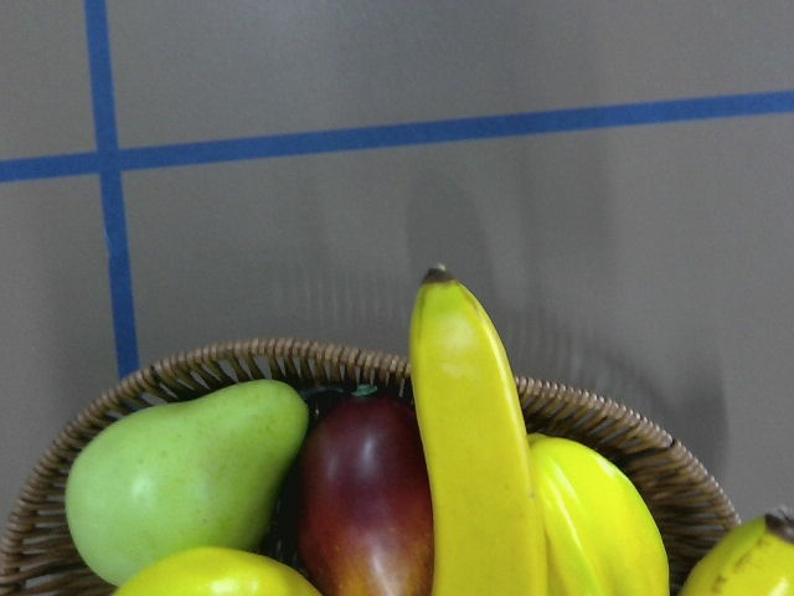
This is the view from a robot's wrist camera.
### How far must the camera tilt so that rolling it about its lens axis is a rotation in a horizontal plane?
4°

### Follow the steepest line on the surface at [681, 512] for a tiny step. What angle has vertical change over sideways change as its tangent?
32°

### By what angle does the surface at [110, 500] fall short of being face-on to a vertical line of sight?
12°

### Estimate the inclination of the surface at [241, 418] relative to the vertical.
60°

